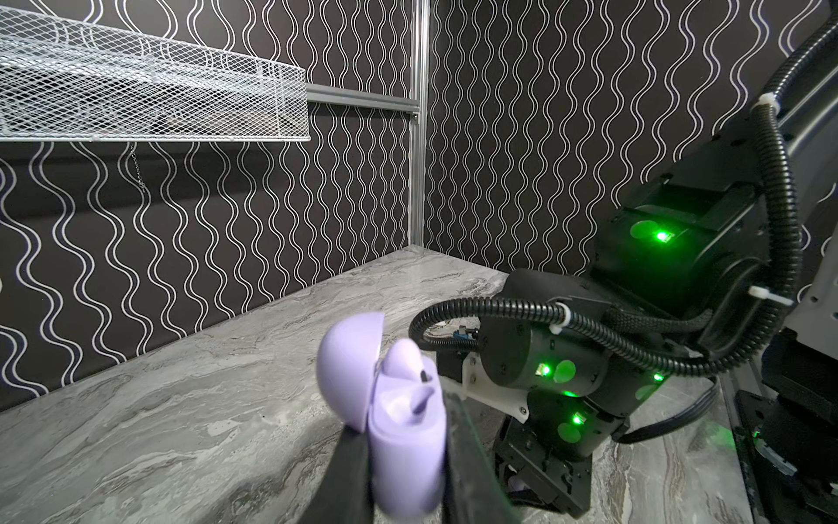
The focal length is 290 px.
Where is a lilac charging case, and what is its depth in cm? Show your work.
Position in the image: (388, 402)
Opposite edges: (357, 430), (440, 388)
Size in pixels = √((440 − 357)² + (430 − 388)²) = 93 px
Real size ≈ 2.1 cm
Distance from the camera = focal length × real size / size in pixels = 290 × 2.1 / 93 = 6.5 cm
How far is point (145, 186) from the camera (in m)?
0.46
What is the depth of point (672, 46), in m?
0.51
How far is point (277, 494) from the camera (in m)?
0.29
